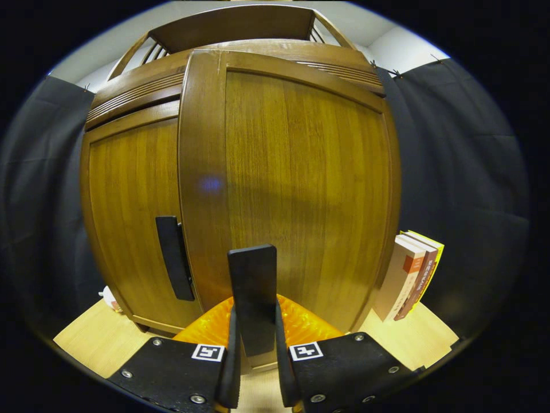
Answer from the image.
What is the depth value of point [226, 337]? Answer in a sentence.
The range from the camera to point [226, 337] is 2.8 inches.

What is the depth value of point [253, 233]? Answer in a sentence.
The range from the camera to point [253, 233] is 6.2 inches.

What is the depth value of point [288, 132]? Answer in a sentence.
The range from the camera to point [288, 132] is 6.3 inches.

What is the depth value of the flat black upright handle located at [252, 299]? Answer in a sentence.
The range from the camera to the flat black upright handle located at [252, 299] is 4.2 inches.

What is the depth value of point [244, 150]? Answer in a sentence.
The range from the camera to point [244, 150] is 5.7 inches.

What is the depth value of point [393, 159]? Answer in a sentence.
The range from the camera to point [393, 159] is 8.6 inches.

